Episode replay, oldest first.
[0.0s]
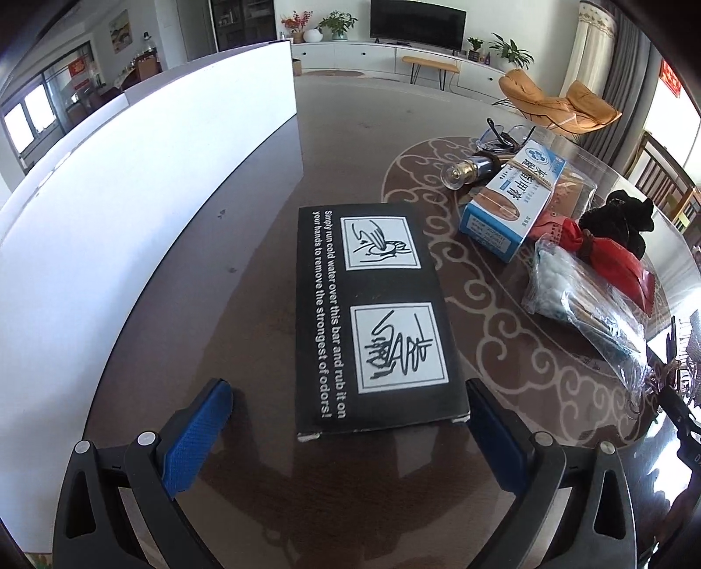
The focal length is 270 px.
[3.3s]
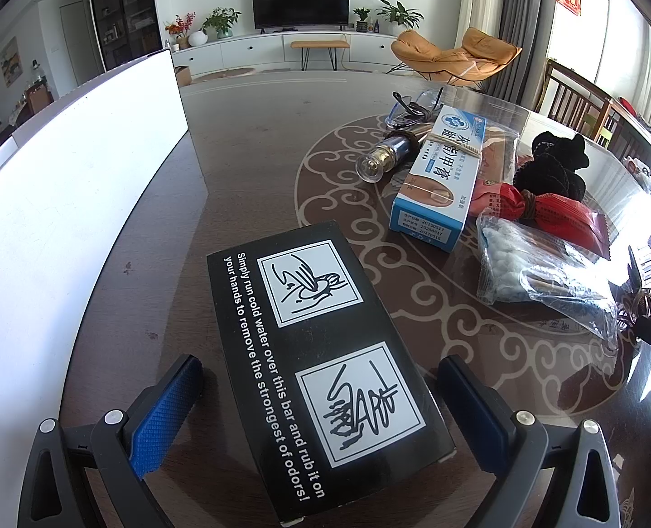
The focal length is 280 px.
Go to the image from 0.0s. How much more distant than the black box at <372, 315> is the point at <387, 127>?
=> 12.8 centimeters
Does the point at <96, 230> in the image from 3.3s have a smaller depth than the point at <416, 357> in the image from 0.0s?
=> nope
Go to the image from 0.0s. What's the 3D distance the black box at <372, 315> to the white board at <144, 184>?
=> 14.7 centimeters
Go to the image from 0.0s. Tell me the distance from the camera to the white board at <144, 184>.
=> 11.4 centimeters
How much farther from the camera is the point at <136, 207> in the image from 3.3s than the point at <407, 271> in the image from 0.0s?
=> 6.4 centimeters
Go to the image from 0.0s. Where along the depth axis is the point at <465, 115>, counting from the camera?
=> 26.9 centimeters
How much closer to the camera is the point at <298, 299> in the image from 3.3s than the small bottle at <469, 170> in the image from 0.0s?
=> 5.6 centimeters
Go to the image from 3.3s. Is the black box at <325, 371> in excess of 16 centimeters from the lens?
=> nope
